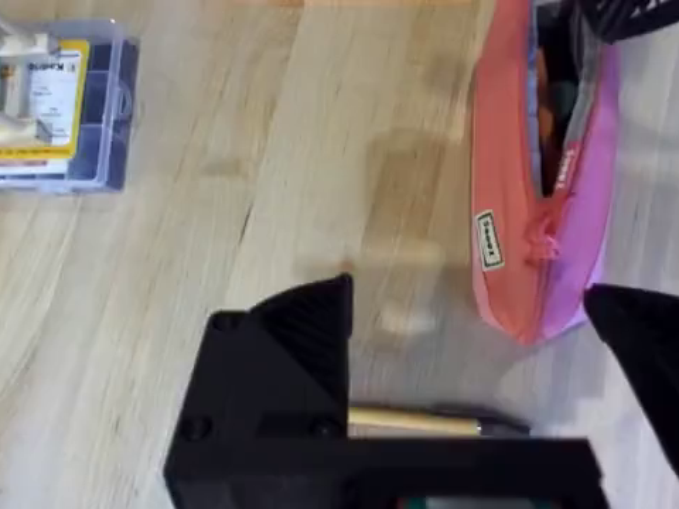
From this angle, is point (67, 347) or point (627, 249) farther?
point (67, 347)

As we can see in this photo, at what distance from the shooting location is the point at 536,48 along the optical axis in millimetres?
313

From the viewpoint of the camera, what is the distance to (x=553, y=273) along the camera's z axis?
0.273 metres

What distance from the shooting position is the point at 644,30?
0.217 metres

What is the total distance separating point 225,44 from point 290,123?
3.55 inches

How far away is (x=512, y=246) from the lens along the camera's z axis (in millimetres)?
281

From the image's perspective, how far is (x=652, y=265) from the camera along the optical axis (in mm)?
345

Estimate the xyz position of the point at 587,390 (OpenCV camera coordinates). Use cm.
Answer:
(16.6, 9.1, 33.9)

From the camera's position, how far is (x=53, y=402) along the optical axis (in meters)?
0.397

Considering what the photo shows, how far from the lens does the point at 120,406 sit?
0.388 m

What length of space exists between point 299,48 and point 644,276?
306 mm

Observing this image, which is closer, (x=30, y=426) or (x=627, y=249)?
(x=627, y=249)

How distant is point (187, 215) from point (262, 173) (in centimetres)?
6.7

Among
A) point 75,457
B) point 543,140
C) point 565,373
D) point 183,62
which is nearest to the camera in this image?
point 543,140

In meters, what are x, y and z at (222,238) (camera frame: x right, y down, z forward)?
(-0.089, -0.012, 0.397)

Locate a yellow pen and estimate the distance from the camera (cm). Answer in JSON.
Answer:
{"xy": [415, 420], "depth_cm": 34.8}

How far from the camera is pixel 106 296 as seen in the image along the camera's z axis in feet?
1.325

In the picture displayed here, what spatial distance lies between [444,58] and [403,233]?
0.140 m
